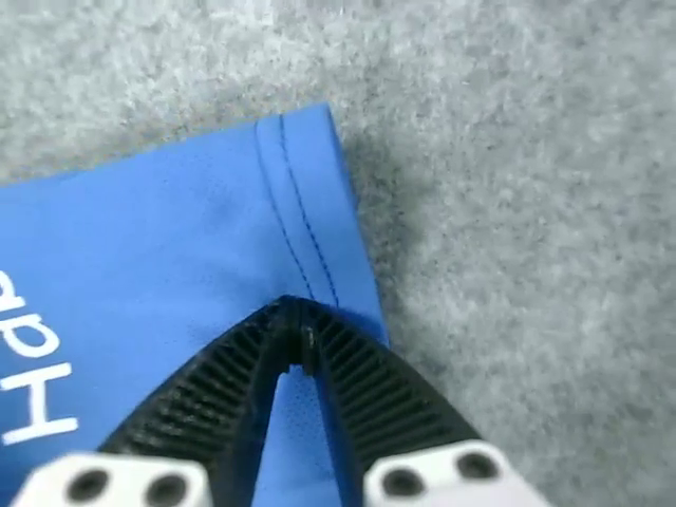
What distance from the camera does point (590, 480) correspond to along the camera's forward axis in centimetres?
13.1

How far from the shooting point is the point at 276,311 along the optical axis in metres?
0.125

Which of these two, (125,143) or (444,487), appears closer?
(444,487)

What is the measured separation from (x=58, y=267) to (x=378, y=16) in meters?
0.109

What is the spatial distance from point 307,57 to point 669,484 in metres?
0.148

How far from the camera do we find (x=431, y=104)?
4.70 inches

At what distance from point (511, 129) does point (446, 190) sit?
21mm

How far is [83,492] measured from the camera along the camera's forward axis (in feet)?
0.239

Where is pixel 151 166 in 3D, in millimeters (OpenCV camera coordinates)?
(-47, -21, 127)

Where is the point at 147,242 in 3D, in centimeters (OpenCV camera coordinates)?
(-5.0, -0.1, 13.1)

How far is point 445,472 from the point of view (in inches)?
2.99

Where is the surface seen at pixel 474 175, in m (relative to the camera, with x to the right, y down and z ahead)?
(0.036, -0.018, 0.121)

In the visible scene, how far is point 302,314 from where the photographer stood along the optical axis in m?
0.123

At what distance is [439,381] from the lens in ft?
0.432

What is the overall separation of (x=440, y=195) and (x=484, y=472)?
0.219ft

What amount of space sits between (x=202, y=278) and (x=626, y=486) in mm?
129

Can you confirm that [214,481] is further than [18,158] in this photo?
No

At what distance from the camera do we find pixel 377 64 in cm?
11.9

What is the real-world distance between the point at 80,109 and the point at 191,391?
3.36 inches

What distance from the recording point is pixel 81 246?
0.437ft

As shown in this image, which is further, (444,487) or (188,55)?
(188,55)
